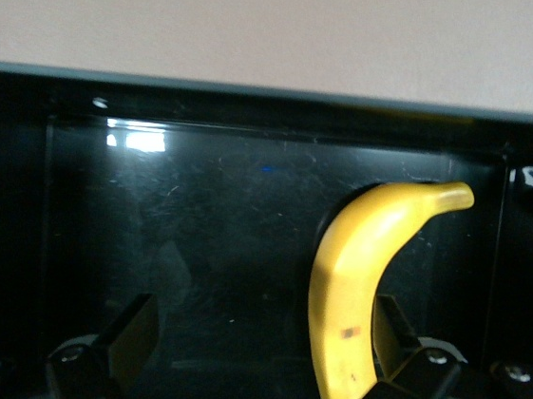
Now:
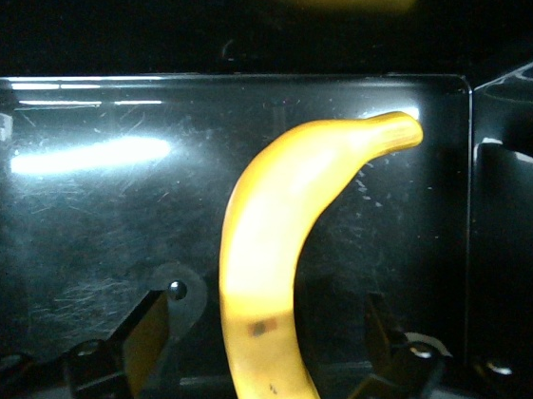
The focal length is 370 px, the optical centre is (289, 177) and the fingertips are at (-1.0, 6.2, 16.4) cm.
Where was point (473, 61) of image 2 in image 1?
[514, 151]
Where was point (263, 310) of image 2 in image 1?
[352, 320]
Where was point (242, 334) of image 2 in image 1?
[335, 337]
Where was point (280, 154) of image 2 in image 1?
[373, 208]
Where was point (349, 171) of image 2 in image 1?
[419, 223]
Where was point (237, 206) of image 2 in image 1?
[336, 244]
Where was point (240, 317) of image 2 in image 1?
[335, 325]
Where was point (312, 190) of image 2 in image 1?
[393, 237]
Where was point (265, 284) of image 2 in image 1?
[355, 302]
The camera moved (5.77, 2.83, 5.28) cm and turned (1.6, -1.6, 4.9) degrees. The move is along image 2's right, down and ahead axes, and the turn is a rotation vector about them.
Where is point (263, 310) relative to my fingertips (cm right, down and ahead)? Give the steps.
Match in image 1: (352, 320)
Lens distortion: small
Without the rotation = (352, 320) rotated by (-1.6, 1.6, -4.9) degrees = (376, 326)
Disparity in x = 376 - 263 = 113 px
Pixels from centre = 376 - 289 = 87 px
Depth = (focal length * move right - pixels from centre * move ahead) / disparity = (370 * 5.77 - 87 * 5.28) / 113 = (2134.9 - 459.36) / 113 = 1675.54 / 113 = 14.8 cm
Right of the camera = (x - centre x) * depth / focal length = (263 - 289) * 14.8 / 370 = -1.0 cm
Down from the camera = (y - centre y) * depth / focal length = (310 - 177) * 14.8 / 370 = 5.3 cm
From the fingertips = (right, down, depth) - fingertips = (-1.0, 5.3, 14.8) - (-1.0, 6.2, 16.4) = (0.0, -0.9, -1.6) cm
Would closing now pinch that exact spot? maybe
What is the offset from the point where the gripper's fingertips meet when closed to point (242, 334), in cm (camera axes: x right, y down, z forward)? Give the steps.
Match in image 1: (335, 337)
Lens distortion: small
Without the rotation = (335, 337) rotated by (-1.6, 1.6, -4.9) degrees = (360, 345)
Disparity in x = 360 - 242 = 118 px
Pixels from centre = 360 - 289 = 71 px
Depth = (focal length * move right - pixels from centre * move ahead) / disparity = (370 * 5.77 - 71 * 5.28) / 118 = (2134.9 - 374.88) / 118 = 1760.02 / 118 = 14.9 cm
Right of the camera = (x - centre x) * depth / focal length = (242 - 289) * 14.9 / 370 = -1.9 cm
Down from the camera = (y - centre y) * depth / focal length = (334 - 177) * 14.9 / 370 = 6.3 cm
From the fingertips = (right, down, depth) - fingertips = (-1.9, 6.3, 14.9) - (-1.0, 6.2, 16.4) = (-0.9, 0.1, -1.5) cm
Would closing now pinch that exact spot? yes
